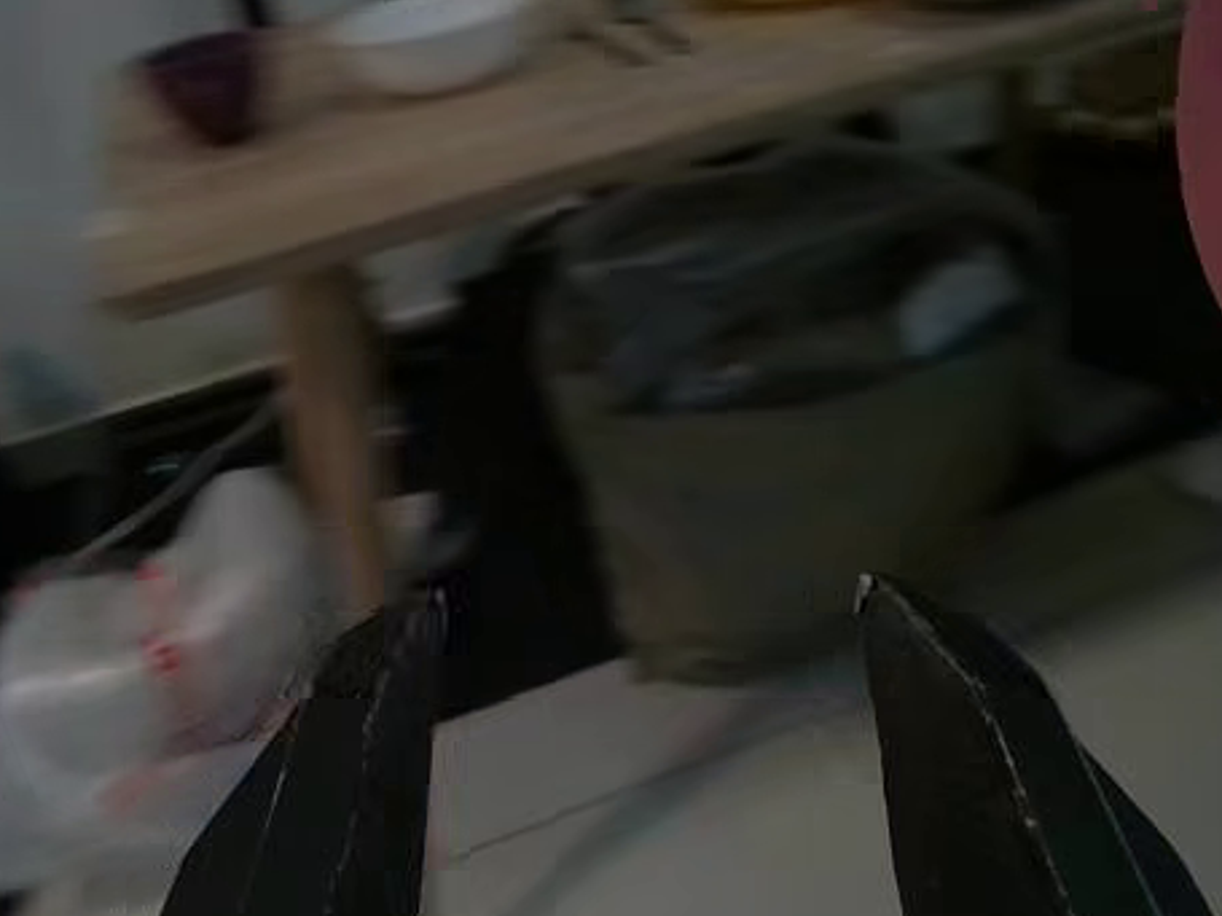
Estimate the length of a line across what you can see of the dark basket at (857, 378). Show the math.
Physical size ≈ 47.4 cm
Opposite edges: (572, 471), (1060, 313)
Size in the image = √((1060 - 572)² + (471 - 313)²) = 513 px
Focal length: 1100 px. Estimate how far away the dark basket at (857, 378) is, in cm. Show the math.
Distance = focal length · physical size / size in the image = 1100 · 47.4 / 513 = 101.6 cm
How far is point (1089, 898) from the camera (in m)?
0.07
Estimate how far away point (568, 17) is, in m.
0.86
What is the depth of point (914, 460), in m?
0.96
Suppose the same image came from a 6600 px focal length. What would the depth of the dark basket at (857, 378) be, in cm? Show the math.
Distance = focal length · physical size / size in the image = 6600 · 47.4 / 513 = 609.8 cm
